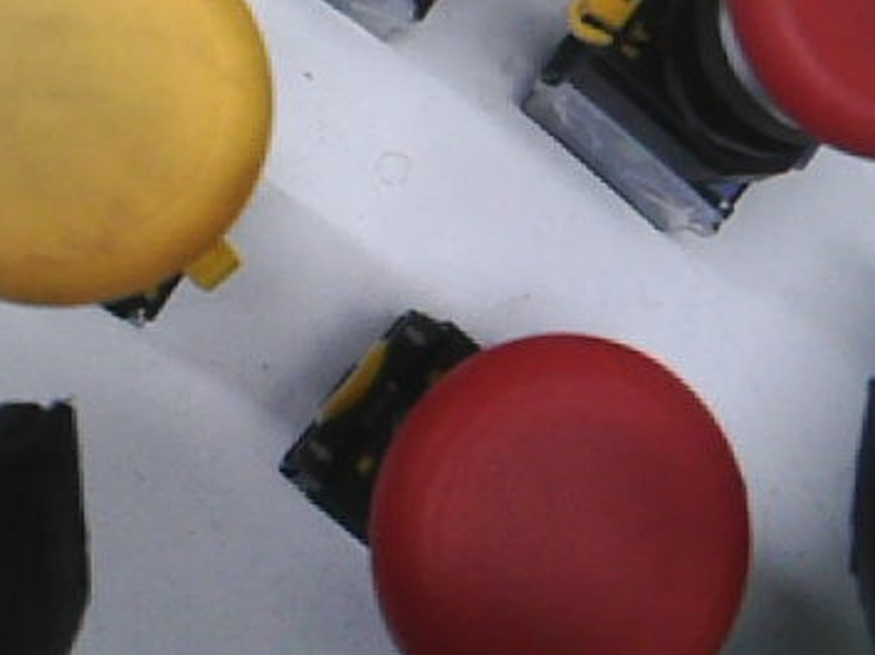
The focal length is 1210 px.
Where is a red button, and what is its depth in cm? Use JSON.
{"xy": [557, 532], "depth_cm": 11.5}
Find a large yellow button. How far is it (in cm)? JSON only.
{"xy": [53, 70], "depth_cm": 10.9}
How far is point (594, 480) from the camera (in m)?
0.117
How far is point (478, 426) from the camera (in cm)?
11.5
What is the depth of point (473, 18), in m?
0.198
